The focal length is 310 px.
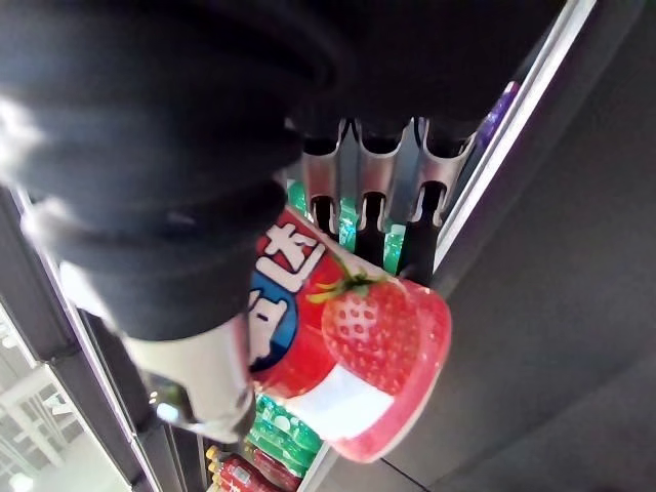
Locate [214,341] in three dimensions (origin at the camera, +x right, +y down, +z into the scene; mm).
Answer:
(-22, 18, 66)

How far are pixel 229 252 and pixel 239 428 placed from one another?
51 mm

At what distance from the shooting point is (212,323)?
0.065m

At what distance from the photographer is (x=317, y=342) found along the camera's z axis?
8.6 centimetres

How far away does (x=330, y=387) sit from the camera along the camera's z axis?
0.087m

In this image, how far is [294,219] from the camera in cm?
9.6

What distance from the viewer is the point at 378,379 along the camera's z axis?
8.5 centimetres

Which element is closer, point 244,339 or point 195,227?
point 195,227

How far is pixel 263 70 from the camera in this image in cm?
4.9

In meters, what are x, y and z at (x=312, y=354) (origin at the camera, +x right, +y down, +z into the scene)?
(-0.002, 0.027, 0.086)

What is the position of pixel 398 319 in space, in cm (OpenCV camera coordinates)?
(2.3, 1.8, 9.0)

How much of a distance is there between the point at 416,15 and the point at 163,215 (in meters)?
0.056

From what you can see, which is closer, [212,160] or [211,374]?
[212,160]

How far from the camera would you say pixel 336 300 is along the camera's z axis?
88 millimetres

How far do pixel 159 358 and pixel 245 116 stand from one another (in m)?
0.051

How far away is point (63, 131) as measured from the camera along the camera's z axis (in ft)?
0.141

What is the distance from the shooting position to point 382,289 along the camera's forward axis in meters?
0.092

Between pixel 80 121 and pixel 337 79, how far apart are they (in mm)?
45

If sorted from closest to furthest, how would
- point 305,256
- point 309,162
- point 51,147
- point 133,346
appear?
point 51,147 → point 133,346 → point 305,256 → point 309,162

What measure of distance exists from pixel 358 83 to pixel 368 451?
0.095 meters

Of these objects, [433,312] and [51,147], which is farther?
[433,312]

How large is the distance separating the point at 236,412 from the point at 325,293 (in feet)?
0.125

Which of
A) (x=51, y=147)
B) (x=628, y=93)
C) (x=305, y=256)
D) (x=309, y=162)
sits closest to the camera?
(x=51, y=147)
